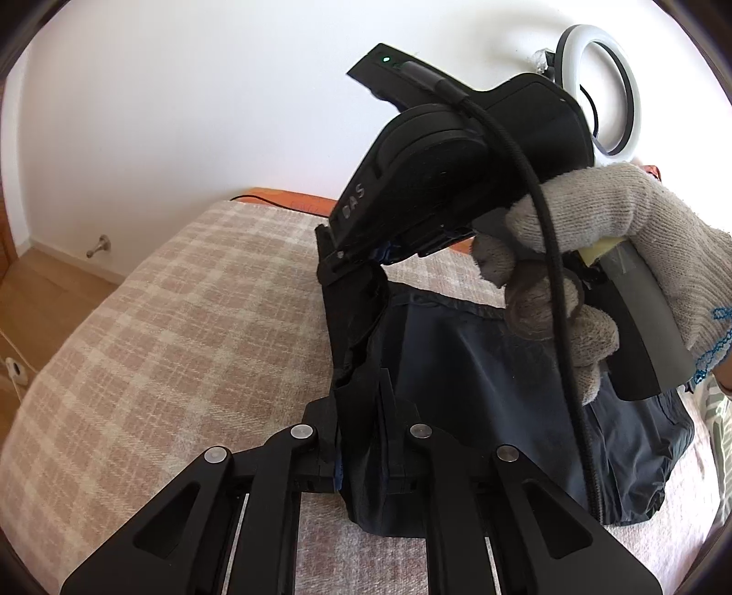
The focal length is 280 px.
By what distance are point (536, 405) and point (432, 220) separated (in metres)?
0.17

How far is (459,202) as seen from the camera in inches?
4.14

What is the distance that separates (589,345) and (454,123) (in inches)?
3.50

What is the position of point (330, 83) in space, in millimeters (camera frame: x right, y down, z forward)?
(-44, -322, 317)

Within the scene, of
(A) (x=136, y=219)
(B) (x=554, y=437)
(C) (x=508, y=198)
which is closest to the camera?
(C) (x=508, y=198)

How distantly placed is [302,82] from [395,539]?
1.663 feet

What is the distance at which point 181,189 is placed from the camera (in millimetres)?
437

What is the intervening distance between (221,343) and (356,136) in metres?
0.35

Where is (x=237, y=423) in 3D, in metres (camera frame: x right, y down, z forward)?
(-0.069, 0.067, 0.137)

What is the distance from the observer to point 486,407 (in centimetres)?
17.0

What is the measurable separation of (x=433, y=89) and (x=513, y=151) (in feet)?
0.14

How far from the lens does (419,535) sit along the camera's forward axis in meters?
0.10

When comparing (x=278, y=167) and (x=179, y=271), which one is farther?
(x=278, y=167)

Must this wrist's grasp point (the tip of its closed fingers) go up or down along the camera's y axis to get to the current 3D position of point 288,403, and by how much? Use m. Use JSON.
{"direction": "down", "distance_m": 0.024}

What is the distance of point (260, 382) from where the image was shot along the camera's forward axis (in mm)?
161

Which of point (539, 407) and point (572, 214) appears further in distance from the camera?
point (539, 407)

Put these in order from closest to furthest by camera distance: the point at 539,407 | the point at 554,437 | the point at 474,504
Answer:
the point at 474,504, the point at 554,437, the point at 539,407

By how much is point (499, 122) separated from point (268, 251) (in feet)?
0.80

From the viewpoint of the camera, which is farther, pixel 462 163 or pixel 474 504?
pixel 462 163

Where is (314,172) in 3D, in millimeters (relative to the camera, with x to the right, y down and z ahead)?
(-75, -212, 415)

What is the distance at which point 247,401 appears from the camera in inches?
5.88

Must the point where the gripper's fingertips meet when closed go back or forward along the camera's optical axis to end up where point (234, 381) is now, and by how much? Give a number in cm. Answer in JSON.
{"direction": "forward", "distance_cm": 2.7}

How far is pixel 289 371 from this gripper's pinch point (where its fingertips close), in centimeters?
6.3

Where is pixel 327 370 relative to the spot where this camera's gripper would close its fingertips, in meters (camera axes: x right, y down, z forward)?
(-0.021, 0.009, 0.050)

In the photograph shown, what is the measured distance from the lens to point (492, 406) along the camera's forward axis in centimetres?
17.1

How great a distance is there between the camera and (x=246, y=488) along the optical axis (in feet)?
0.21

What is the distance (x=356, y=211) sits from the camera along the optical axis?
0.373 feet
